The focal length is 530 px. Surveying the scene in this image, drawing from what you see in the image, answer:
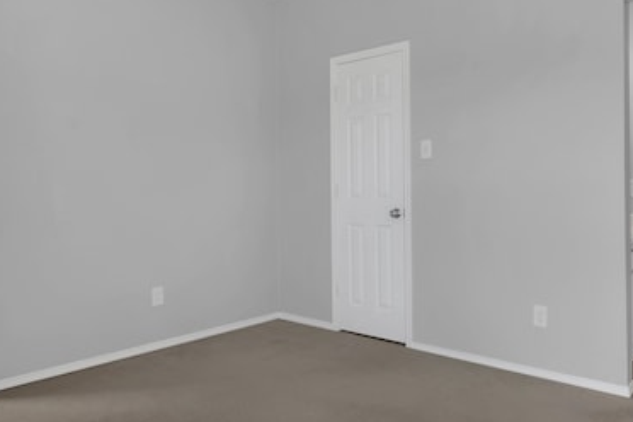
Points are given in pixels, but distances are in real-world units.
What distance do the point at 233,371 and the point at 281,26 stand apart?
2947 mm

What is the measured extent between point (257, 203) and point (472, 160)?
1945 millimetres

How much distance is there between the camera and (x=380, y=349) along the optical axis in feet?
12.3

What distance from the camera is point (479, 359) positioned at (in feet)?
11.1

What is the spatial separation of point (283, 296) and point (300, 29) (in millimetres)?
2333

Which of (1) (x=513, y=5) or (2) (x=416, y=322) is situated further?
(2) (x=416, y=322)

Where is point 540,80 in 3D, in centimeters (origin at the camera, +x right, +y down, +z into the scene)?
(135, -78, 303)

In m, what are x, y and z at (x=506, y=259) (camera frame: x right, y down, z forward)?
(1.20, 0.30, 3.24)

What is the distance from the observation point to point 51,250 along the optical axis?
3.40 m

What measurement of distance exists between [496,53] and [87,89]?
2.64 m

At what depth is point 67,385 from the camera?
3.24 meters

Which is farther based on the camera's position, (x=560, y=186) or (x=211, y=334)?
(x=211, y=334)

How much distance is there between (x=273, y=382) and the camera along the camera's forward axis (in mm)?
3188

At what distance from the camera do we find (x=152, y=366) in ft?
11.6

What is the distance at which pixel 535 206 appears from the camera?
309 centimetres

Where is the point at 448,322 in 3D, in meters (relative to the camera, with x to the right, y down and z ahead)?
(0.91, 0.76, 3.55)

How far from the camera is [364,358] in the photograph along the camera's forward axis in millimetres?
3582

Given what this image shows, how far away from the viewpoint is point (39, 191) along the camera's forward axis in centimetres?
334

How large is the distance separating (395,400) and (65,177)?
2.43 meters

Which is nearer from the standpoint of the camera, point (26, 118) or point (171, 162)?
point (26, 118)

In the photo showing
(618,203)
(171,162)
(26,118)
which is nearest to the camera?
(618,203)

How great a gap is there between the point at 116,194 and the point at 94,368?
3.71 ft

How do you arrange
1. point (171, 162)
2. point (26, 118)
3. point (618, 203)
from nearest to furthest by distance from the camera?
point (618, 203)
point (26, 118)
point (171, 162)
